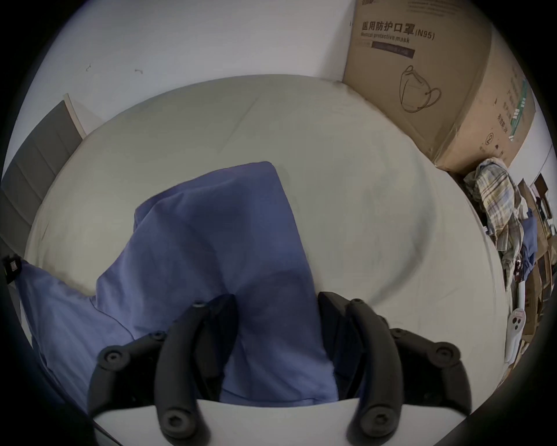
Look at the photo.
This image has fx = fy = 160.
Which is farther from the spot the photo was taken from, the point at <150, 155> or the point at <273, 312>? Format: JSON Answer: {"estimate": "point at <150, 155>"}
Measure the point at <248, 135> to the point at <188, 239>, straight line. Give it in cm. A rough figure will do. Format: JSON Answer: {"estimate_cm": 16}
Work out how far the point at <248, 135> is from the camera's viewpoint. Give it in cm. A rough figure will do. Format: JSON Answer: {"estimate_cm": 20}
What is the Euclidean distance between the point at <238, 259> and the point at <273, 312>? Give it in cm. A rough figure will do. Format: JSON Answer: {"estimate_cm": 5}
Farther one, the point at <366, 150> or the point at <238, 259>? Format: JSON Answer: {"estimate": "point at <366, 150>"}
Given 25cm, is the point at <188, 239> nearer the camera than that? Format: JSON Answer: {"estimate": true}
